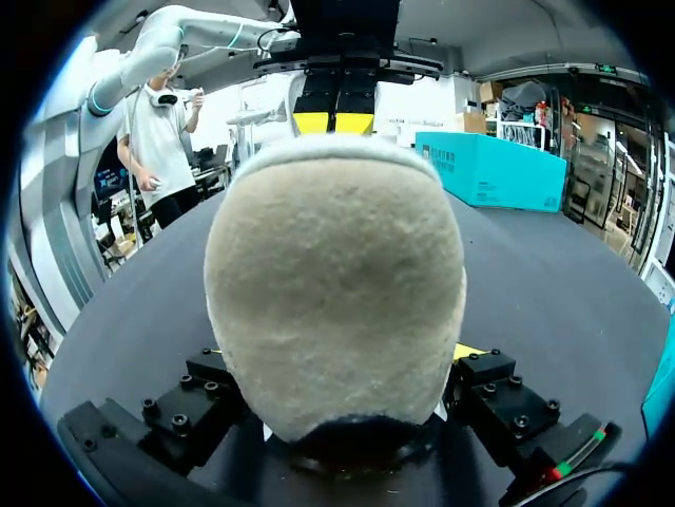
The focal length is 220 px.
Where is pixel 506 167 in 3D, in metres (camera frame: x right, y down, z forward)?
(0.294, -0.177, 0.321)

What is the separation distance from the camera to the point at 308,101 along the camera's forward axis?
105 millimetres

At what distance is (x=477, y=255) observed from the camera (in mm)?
221

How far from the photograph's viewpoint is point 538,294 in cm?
15.6

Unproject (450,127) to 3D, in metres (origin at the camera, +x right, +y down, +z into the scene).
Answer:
(1.914, -2.578, 3.446)

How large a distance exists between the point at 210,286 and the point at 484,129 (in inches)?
119.73

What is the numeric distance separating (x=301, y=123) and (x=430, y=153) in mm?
522

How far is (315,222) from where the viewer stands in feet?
0.139

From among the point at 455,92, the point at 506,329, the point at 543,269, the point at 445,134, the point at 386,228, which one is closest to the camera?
the point at 386,228

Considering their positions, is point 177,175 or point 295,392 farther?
point 177,175

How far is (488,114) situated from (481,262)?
488.6 cm

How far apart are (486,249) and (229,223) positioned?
0.868 feet

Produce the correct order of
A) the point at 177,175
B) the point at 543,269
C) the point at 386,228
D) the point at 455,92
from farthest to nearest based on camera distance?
1. the point at 455,92
2. the point at 177,175
3. the point at 543,269
4. the point at 386,228

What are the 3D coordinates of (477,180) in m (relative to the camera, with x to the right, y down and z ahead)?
(0.228, -0.146, 0.340)

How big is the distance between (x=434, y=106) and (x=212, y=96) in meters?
4.091

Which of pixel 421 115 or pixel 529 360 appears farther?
pixel 421 115

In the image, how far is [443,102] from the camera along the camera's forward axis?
3348 mm

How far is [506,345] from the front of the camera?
0.119m

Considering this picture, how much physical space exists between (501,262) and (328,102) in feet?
0.739

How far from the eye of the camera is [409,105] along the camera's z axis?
3.275 meters

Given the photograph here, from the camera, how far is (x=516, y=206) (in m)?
0.364

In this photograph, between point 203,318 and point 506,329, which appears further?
point 203,318

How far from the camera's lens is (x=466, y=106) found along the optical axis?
3.478 metres
